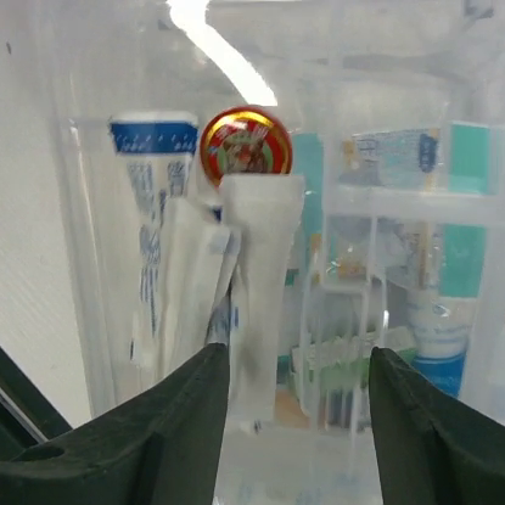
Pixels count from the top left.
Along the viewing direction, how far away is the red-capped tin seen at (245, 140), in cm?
16.6 centimetres
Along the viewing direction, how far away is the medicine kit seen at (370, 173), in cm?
28.0 centimetres
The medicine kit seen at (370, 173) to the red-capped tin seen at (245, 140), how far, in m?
0.127 metres
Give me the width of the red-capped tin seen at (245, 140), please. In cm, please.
2.8 centimetres
